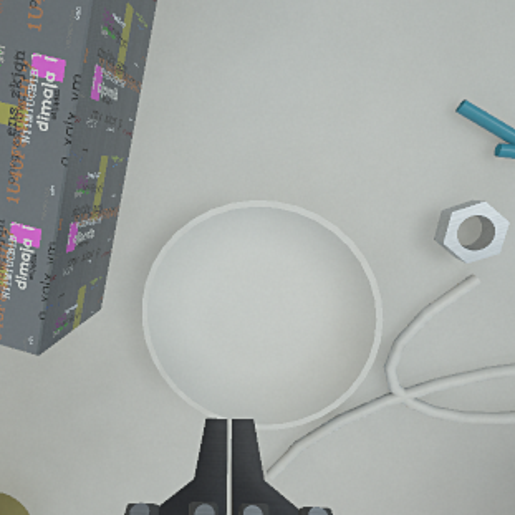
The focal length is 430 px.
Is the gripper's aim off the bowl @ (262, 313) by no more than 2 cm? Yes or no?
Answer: No.
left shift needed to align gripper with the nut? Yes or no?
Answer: No.
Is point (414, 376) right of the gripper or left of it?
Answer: right
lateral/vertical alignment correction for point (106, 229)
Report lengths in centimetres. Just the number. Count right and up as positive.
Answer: (-6.5, 1.1)
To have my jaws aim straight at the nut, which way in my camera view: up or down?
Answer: up
